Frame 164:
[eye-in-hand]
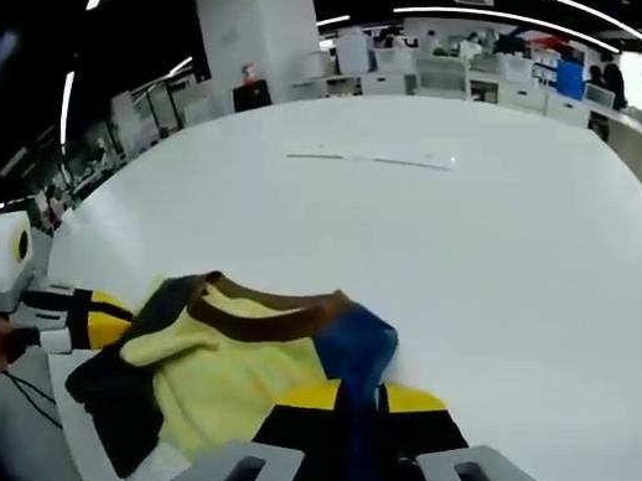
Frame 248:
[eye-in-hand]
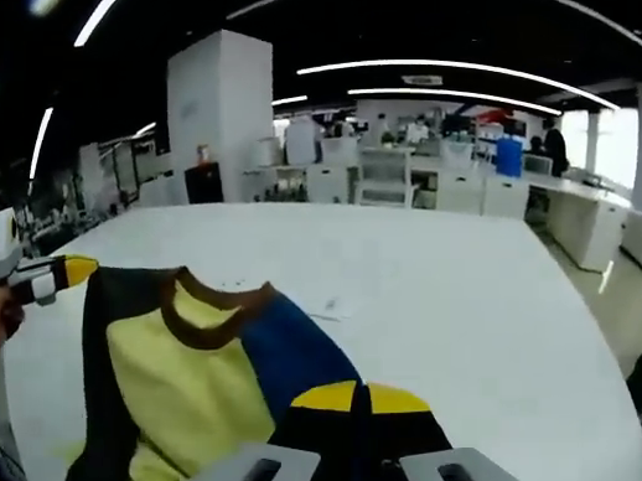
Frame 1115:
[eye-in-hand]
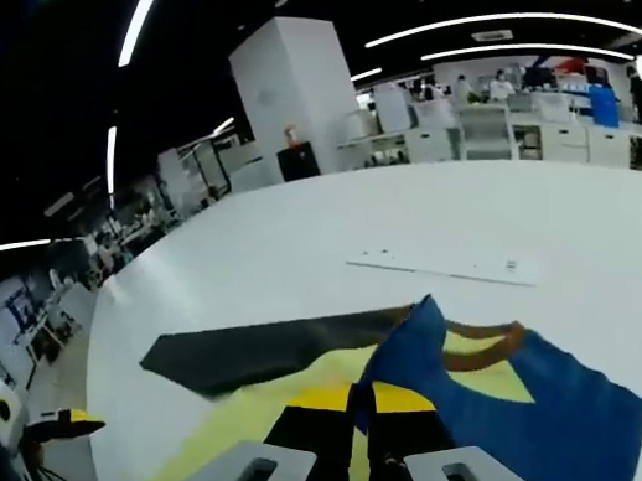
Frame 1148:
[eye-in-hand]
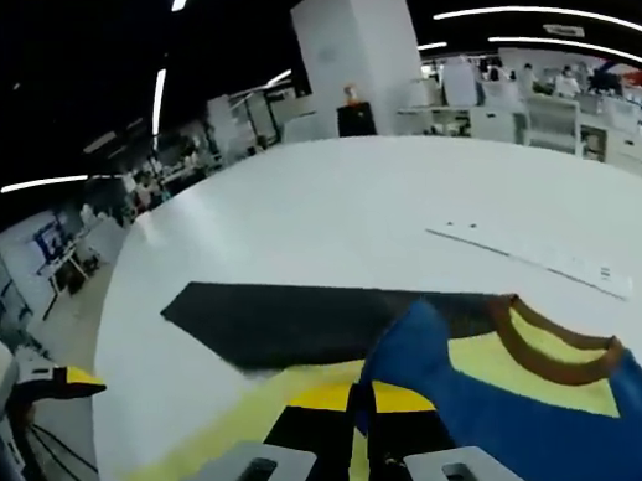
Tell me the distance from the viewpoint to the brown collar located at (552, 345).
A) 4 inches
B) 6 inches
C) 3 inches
B
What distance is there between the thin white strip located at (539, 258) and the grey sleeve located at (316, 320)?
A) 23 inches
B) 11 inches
B
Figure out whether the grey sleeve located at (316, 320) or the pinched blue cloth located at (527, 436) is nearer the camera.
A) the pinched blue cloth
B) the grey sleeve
A
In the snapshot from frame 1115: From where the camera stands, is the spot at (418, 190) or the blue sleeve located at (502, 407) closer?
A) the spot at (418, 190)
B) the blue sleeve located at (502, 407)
B
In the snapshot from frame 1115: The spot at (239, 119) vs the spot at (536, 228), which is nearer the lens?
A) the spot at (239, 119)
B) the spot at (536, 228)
B
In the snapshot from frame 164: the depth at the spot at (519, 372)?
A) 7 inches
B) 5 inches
B
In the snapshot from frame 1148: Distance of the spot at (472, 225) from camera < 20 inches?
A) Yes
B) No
A
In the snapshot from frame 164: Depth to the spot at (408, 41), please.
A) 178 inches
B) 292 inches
A
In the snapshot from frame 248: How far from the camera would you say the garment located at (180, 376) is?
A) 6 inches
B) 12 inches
A
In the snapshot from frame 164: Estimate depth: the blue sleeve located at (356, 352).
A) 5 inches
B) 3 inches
A
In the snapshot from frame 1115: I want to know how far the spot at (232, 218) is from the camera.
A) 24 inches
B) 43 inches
B
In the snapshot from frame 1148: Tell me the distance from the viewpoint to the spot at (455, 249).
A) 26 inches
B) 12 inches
B
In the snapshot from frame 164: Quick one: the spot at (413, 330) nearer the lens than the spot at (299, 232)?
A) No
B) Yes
B
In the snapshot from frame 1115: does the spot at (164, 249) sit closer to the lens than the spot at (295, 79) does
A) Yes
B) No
A
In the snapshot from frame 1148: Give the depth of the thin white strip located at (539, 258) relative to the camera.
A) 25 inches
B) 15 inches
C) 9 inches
C
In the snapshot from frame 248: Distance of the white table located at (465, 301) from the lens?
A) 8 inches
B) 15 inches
B
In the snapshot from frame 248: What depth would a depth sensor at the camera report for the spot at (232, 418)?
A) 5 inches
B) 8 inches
A
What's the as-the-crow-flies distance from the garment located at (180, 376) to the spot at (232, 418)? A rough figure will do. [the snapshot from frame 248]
2 inches
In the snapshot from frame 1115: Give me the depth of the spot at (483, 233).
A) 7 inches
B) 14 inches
B
